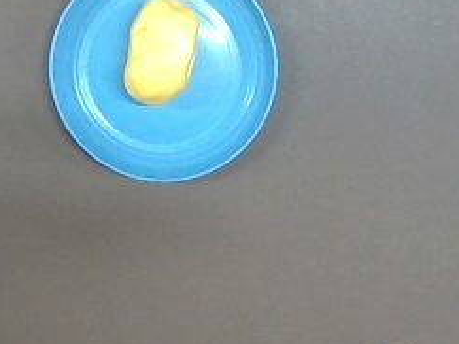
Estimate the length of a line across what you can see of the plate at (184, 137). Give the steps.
Physical size: about 19.9 cm
Opposite edges: (50, 68), (276, 68)
Size in pixels = 276 - 50 = 226 px
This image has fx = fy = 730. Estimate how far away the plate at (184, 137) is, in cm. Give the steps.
Distance = focal length * physical size / size in pixels = 730 * 19.9 / 226 = 64.3 cm
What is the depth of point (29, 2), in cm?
65.4
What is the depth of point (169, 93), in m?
0.62
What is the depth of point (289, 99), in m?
0.67
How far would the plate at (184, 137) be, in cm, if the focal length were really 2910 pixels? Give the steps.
Distance = focal length * physical size / size in pixels = 2910 * 19.9 / 226 = 256.2 cm
